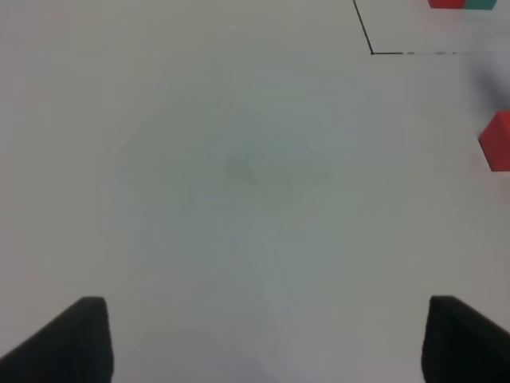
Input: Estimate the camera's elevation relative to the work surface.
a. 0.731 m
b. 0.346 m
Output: b
